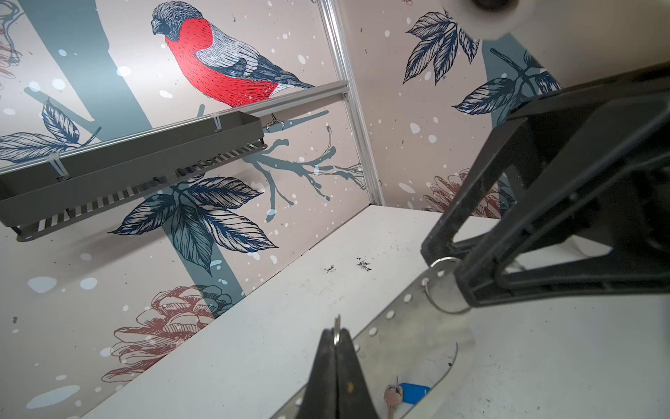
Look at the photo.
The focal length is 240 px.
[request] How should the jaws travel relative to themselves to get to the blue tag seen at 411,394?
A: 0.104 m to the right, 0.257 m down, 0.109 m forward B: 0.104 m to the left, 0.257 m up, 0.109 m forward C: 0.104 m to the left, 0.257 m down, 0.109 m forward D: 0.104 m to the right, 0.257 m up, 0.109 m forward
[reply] A
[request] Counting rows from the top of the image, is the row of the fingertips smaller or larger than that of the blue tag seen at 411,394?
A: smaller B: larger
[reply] A
